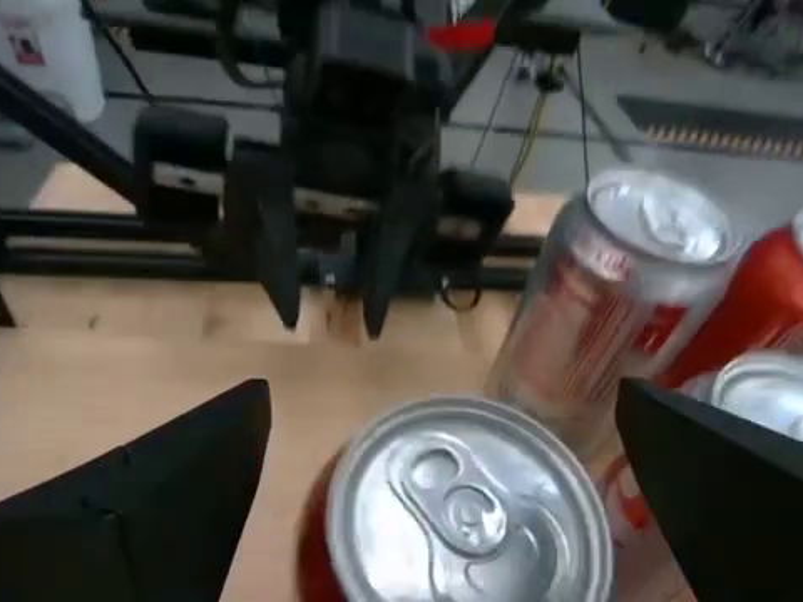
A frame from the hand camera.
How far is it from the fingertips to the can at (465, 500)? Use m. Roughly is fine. 0.04
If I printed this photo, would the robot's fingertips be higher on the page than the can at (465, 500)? yes
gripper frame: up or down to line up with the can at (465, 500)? down
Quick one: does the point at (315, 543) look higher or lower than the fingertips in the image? lower
